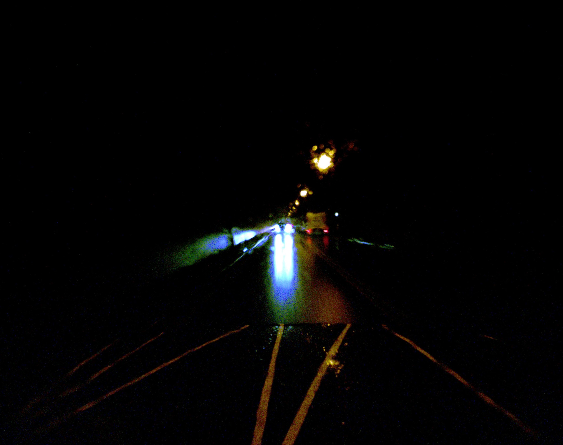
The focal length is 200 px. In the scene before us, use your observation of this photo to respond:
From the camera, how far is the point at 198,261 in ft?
24.3

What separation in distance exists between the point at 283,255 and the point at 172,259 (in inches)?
218

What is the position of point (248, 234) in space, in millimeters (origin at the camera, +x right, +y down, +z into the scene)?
(-3177, 909, 18459)

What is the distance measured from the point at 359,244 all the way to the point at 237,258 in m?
9.17

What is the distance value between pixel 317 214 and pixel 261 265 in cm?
1229

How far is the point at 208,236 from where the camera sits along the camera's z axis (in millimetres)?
8808

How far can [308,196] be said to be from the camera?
2618 cm

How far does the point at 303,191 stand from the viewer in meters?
21.8

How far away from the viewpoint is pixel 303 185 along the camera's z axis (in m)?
17.9

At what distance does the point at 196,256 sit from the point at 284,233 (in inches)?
828

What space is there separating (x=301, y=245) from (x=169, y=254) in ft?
33.0

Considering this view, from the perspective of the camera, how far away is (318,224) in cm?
1922

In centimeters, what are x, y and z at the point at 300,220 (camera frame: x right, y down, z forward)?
(174, -40, 1934)

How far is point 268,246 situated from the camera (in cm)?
1467

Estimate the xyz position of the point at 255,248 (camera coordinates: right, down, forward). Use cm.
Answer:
(-183, 163, 1353)

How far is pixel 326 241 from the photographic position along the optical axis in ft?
63.5

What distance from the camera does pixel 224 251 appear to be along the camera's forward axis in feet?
34.5
